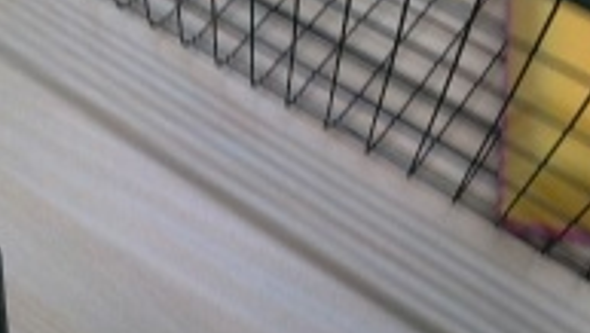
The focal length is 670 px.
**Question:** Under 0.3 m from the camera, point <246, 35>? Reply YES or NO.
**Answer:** YES

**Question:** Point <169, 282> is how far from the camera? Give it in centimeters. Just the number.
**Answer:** 16.6

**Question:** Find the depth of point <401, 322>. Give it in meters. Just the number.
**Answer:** 0.164

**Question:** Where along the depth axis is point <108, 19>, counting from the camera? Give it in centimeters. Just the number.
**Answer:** 21.2

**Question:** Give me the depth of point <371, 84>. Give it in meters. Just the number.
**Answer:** 0.202

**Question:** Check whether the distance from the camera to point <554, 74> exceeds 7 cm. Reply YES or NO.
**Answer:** YES

